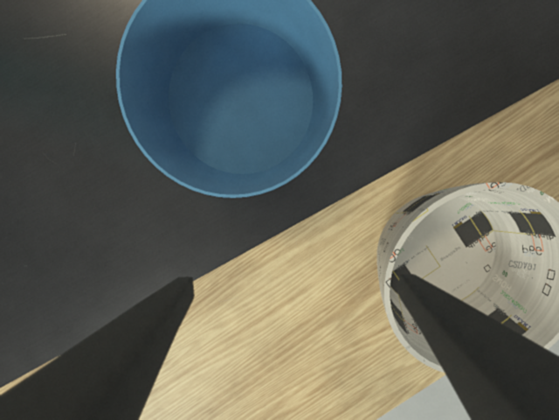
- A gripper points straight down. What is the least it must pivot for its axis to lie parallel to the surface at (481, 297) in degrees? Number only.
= 16
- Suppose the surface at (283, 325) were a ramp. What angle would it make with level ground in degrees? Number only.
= 0
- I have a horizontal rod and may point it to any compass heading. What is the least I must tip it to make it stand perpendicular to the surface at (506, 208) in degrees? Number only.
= 14
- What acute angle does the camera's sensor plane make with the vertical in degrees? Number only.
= 79
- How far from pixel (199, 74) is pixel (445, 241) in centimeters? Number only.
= 24.4
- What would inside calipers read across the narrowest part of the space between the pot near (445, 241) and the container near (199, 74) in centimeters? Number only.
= 7.6
